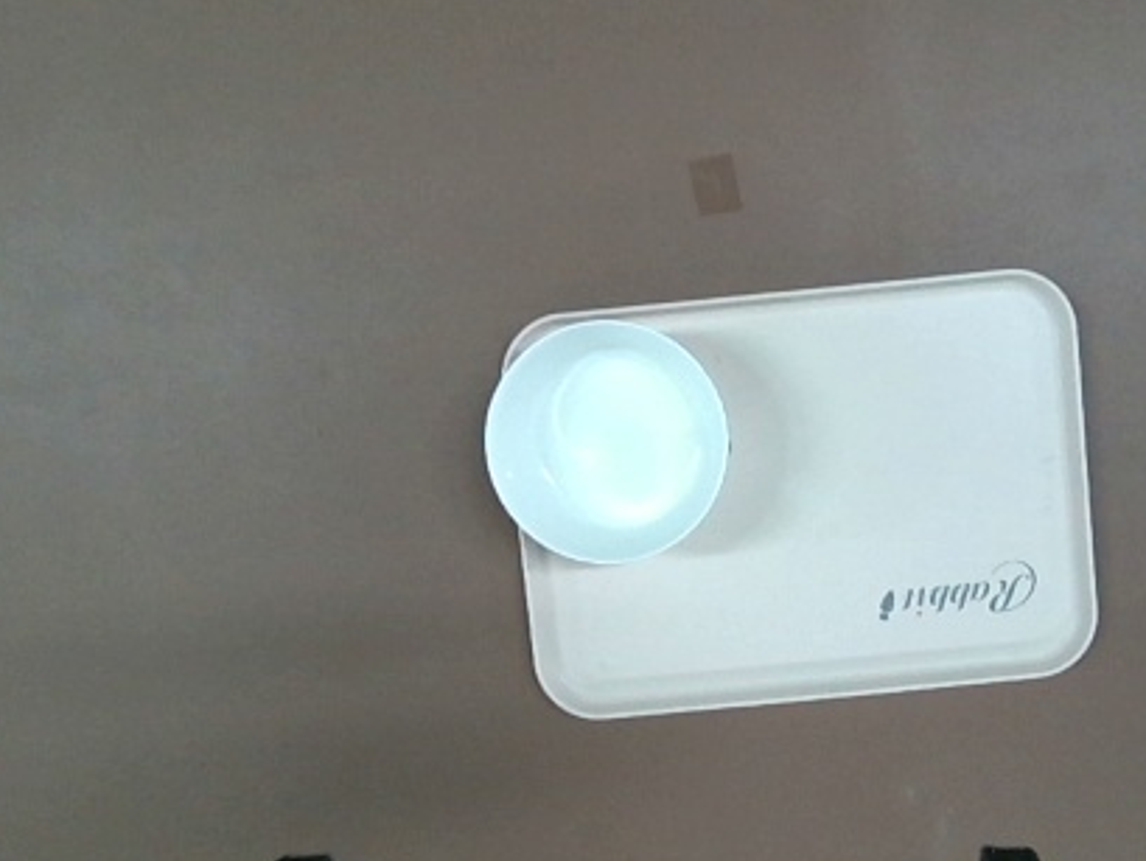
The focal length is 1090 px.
The tray near (895, 539) would fall on which page of a book spread, right or left, if the image is printed mirrored?
=> Left.
For the part of the tray near (895, 539) to be kept by the crop, which half of the frame should be trimmed off, left or right?
=> Left.
